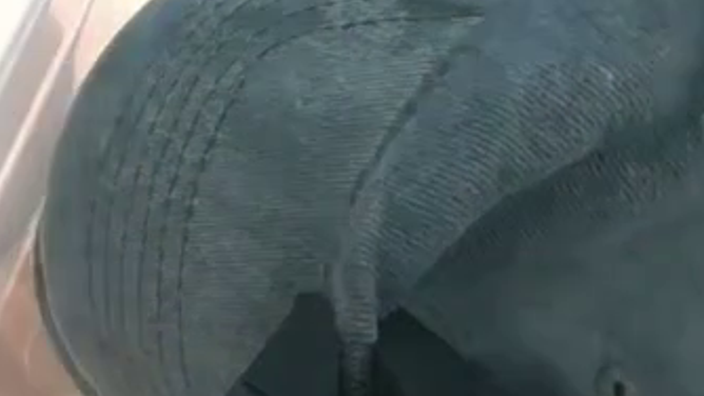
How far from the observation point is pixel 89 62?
271mm

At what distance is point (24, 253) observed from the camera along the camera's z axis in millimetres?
248

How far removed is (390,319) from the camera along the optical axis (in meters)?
0.095

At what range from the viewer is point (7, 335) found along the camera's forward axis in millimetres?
241

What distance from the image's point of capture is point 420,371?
7.8 cm

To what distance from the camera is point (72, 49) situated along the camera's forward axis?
0.269m

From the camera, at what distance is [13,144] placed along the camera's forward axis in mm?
253
